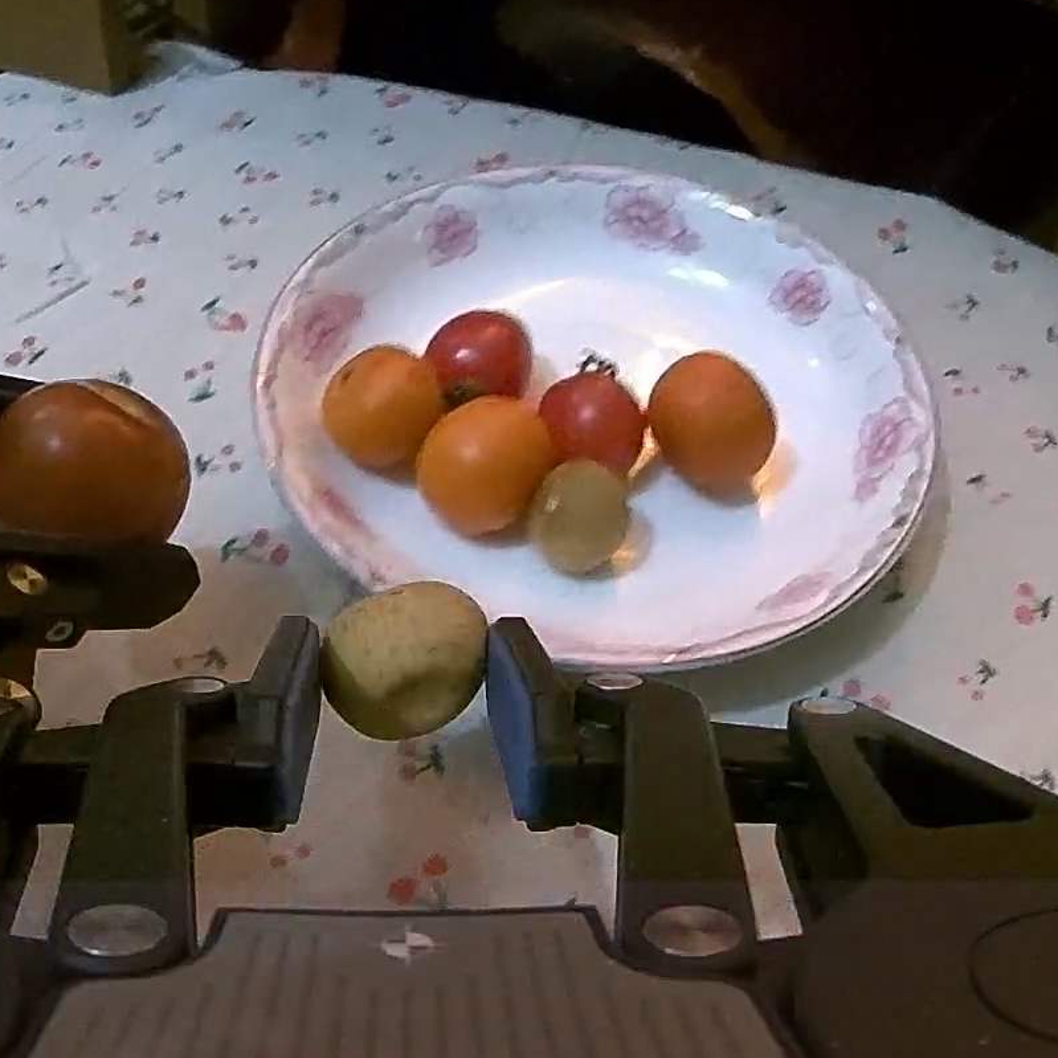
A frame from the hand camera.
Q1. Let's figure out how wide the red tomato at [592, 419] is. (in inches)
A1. about 0.9 inches

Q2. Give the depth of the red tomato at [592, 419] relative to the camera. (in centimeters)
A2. about 24.7 centimeters

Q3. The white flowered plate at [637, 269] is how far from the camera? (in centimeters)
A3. about 31.3 centimeters

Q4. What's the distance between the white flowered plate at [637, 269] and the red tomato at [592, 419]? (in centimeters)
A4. about 8.6 centimeters

